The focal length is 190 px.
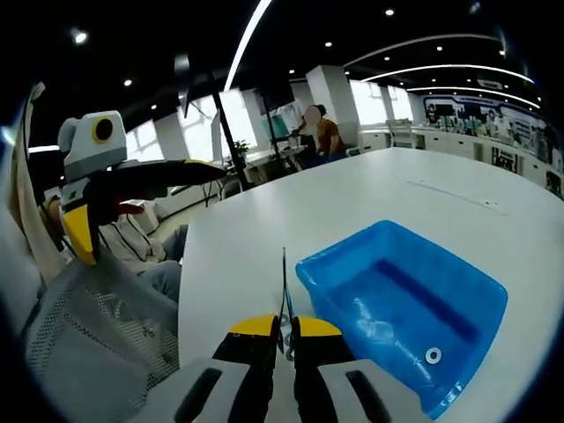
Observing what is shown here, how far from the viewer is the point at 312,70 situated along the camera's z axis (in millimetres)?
2880

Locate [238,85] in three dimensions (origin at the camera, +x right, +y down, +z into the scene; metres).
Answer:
(-1.062, -3.184, 3.281)

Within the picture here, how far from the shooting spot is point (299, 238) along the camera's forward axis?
0.306 meters

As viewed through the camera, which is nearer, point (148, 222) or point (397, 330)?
point (397, 330)

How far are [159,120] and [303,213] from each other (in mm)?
4424

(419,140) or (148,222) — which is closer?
(419,140)

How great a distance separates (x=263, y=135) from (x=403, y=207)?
418.2 cm

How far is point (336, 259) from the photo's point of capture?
17.8 cm

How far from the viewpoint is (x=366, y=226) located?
288 millimetres

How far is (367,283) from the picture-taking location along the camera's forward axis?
0.183 m

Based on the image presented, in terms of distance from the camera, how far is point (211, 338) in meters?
0.165

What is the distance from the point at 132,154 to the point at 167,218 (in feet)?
5.866

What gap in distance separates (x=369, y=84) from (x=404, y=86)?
1.592 m

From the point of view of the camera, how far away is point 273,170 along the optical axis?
2520 mm

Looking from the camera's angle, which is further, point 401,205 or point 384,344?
point 401,205

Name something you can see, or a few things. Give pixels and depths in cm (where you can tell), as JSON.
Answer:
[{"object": "mesh chair", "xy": [97, 344]}, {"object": "tweezers", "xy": [285, 291]}, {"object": "container", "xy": [387, 291], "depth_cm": 16.4}]

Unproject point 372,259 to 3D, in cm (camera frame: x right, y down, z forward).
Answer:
(10.2, 4.1, 19.7)

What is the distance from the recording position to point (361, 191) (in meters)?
0.420
